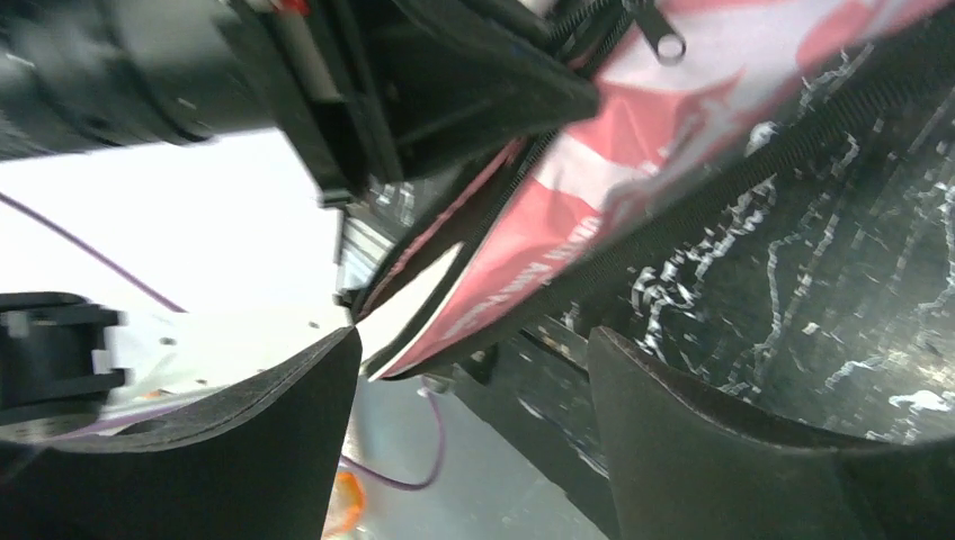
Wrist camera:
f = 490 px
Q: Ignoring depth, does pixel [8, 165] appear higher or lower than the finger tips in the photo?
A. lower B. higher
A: B. higher
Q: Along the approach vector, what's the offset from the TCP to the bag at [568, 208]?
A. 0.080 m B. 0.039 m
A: A. 0.080 m
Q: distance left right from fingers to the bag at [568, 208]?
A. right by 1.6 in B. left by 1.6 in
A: A. right by 1.6 in
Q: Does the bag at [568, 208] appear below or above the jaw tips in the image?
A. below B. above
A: B. above
